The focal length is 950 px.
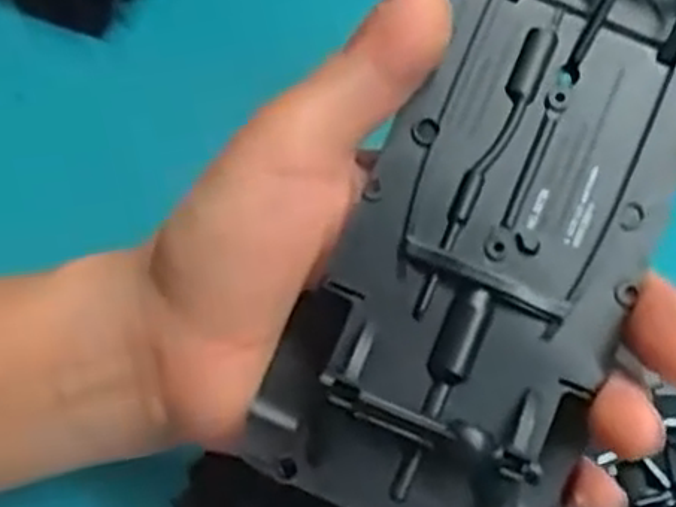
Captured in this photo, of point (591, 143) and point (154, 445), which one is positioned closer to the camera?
point (591, 143)

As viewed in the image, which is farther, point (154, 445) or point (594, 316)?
point (154, 445)

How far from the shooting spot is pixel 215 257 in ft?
0.74

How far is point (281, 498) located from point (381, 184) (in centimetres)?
11.0

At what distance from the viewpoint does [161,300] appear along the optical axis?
0.23m

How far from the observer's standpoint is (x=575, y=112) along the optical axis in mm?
230

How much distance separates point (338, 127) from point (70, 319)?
8.6cm

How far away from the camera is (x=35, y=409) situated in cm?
25.0

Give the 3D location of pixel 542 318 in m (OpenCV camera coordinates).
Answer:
(0.047, 0.015, 0.221)

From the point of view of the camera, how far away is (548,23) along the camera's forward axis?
232 millimetres

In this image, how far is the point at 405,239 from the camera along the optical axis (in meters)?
0.22

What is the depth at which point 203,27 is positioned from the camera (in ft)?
1.63

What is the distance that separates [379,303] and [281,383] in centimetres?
3.4

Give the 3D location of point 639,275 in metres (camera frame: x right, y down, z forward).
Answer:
(0.070, 0.005, 0.224)

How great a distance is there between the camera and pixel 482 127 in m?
0.23

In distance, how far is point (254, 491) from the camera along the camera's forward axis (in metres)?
0.29

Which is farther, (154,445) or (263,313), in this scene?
(154,445)

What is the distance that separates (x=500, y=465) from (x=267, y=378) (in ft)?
0.20

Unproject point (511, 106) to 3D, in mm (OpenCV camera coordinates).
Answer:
(42, -35, 230)

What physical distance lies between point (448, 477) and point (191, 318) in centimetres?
7.2

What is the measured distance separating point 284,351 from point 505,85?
84 millimetres
